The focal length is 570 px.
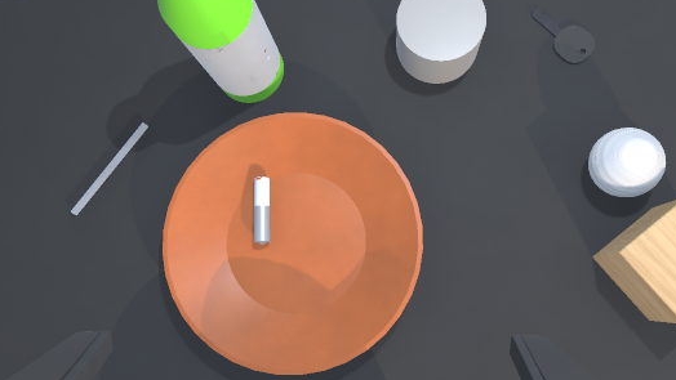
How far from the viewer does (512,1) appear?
0.411 m

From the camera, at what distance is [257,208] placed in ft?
1.269

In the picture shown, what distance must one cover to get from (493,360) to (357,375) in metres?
0.089

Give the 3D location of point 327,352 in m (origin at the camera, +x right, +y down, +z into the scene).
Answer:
(-0.007, 0.103, 0.361)

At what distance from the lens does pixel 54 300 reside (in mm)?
405

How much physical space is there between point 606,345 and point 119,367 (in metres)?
0.324

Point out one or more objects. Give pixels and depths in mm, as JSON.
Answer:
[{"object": "key", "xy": [566, 39], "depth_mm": 400}, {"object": "ball", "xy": [627, 162], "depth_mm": 342}, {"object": "block", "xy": [672, 262], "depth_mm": 325}, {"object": "plate", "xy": [311, 254], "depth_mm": 389}, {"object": "battery", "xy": [262, 210], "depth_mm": 386}, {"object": "cylinder", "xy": [439, 30], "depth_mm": 371}]

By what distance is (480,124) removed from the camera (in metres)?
0.398

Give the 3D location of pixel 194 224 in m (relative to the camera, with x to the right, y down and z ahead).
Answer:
(-0.097, 0.024, 0.389)

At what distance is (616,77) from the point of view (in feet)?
1.294

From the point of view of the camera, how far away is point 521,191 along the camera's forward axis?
1.269 ft

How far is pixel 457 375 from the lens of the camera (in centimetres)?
37.0

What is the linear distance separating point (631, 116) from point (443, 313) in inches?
7.28

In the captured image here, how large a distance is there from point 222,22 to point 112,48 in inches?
6.63

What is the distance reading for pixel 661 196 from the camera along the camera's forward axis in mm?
377
